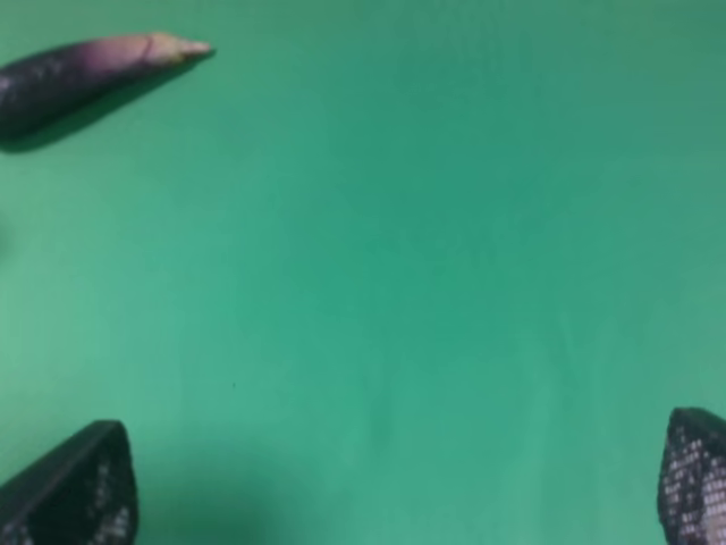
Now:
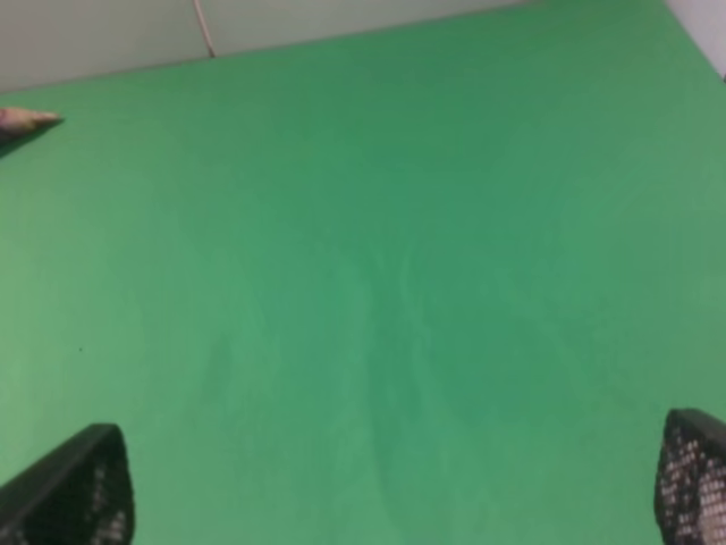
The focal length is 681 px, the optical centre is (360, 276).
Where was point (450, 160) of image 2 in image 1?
[675, 207]
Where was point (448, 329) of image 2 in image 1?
[649, 458]
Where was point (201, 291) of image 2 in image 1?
[366, 337]
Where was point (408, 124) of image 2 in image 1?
[627, 138]
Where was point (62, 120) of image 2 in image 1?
[212, 53]
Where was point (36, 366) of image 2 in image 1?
[193, 398]
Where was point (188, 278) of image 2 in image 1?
[353, 317]
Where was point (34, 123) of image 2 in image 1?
[182, 55]
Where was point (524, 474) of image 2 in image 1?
out of view
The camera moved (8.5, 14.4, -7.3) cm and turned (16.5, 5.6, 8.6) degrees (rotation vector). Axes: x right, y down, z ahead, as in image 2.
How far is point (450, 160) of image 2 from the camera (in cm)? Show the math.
Match in image 1: (675, 207)
Lens distortion: small
Corrected for the turn = (675, 207) rotated by (-16.5, -5.6, -8.6) degrees = (599, 363)
Parallax in y = 363 - 160 = 203 px
Pixels from centre = 363 - 276 = 87 px
Depth = (focal length * move down - pixels from centre * move ahead) / parallax = (681 * 14.4 - 87 * (-7.3)) / 203 = (9806.4 - (-635.1)) / 203 = 10441.5 / 203 = 51.4 cm
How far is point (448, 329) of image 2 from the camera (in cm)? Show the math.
Match in image 1: (649, 458)
Lens distortion: small
Corrected for the turn = (649, 458) rotated by (-16.5, -5.6, -8.6) degrees = (643, 632)
Parallax in y = 632 - 329 = 303 px
Pixels from centre = 632 - 276 = 356 px
Depth = (focal length * move down - pixels from centre * move ahead) / parallax = (681 * 14.4 - 356 * (-7.3)) / 303 = (9806.4 - (-2598.8)) / 303 = 12405.2 / 303 = 40.9 cm
